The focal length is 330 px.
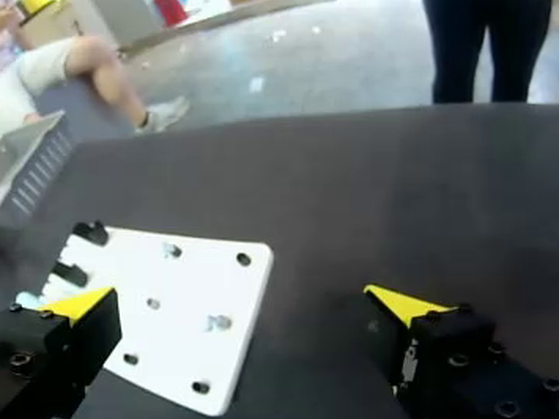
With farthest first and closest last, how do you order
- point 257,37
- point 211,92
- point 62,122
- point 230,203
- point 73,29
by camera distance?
1. point 73,29
2. point 257,37
3. point 211,92
4. point 62,122
5. point 230,203

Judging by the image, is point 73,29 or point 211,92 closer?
point 211,92

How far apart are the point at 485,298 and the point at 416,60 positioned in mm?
1707

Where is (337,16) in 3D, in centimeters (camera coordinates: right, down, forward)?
(45.8, -141.4, 215.2)

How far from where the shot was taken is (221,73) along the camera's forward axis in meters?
2.134

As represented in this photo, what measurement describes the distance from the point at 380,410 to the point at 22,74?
133.5cm

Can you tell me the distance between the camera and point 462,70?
71.2 cm

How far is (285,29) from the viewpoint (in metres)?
2.259

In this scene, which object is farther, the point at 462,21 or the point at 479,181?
the point at 462,21

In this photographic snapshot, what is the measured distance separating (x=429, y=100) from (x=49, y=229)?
1509 millimetres

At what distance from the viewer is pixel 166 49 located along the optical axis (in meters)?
2.849

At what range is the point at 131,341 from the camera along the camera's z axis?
11.12 inches

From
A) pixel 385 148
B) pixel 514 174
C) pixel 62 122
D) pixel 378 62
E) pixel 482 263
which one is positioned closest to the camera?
pixel 482 263

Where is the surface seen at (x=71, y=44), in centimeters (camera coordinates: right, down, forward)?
(-76.2, -59.5, 94.3)

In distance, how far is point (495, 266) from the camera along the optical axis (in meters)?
0.223

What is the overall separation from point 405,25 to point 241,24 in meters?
1.478

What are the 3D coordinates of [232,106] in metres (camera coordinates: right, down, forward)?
(-0.266, -0.585, 1.820)

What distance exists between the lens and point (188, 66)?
2.375 meters

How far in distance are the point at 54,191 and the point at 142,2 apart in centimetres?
290.1

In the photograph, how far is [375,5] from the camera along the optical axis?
210.9 centimetres

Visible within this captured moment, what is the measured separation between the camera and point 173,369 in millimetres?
253

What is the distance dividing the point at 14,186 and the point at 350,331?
55.8 centimetres

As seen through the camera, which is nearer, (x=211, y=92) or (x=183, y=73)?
(x=211, y=92)
